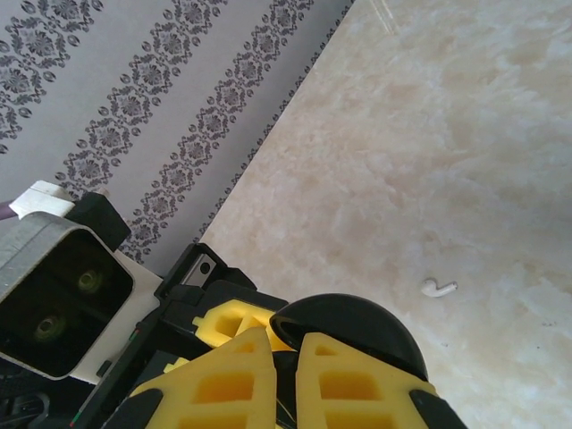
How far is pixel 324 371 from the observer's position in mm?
70

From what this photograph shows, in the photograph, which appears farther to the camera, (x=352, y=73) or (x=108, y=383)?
(x=352, y=73)

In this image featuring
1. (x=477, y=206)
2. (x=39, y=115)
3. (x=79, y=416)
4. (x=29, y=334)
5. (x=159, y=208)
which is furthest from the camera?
(x=159, y=208)

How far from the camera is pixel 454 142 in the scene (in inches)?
15.96

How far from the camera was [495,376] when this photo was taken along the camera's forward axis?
292mm

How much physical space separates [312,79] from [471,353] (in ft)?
1.658

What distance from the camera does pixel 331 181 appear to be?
50.1 cm

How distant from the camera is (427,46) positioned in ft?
1.620

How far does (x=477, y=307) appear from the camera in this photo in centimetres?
32.2

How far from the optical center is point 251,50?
642 mm

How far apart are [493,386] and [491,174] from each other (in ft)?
0.670

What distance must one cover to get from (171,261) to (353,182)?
41.1 cm

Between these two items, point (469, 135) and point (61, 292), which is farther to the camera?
point (469, 135)

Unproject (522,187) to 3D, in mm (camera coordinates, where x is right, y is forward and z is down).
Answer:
(231, 340, -30)

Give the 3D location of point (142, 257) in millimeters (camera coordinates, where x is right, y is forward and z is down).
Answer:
(-270, 659, 74)

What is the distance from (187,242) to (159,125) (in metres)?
0.235

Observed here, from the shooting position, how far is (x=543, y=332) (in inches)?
11.22
